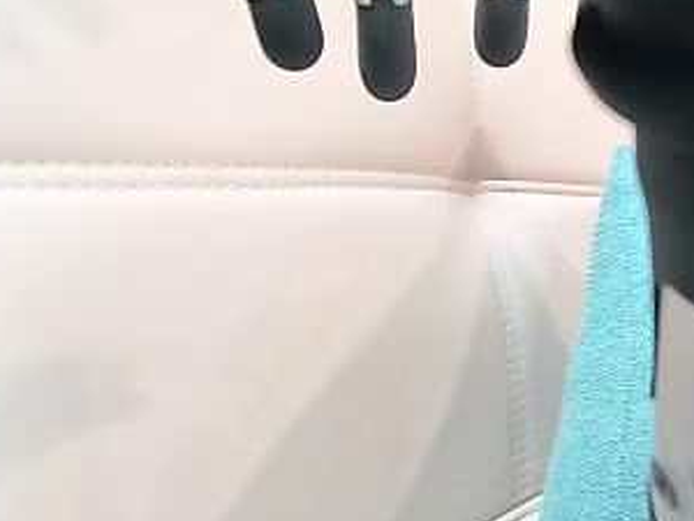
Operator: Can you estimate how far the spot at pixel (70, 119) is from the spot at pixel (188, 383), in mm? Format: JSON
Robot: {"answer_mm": 103}
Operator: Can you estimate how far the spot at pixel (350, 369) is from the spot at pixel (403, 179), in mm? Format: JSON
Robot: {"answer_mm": 101}
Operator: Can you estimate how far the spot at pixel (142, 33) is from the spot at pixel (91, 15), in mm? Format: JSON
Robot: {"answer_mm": 17}
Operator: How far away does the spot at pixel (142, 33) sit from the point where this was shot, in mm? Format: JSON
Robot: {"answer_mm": 291}
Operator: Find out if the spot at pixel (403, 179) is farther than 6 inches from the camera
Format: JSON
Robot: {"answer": true}
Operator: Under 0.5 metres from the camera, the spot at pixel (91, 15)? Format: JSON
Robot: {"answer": true}
